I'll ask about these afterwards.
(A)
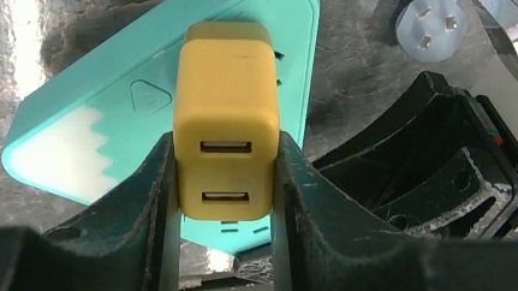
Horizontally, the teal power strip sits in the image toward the left.
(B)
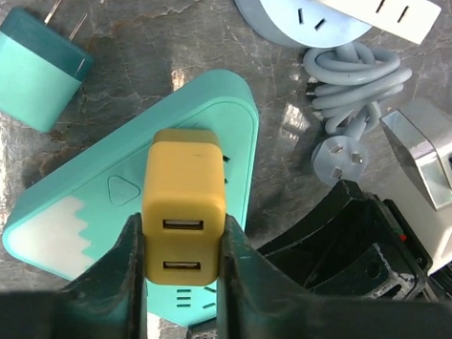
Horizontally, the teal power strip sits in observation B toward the left.
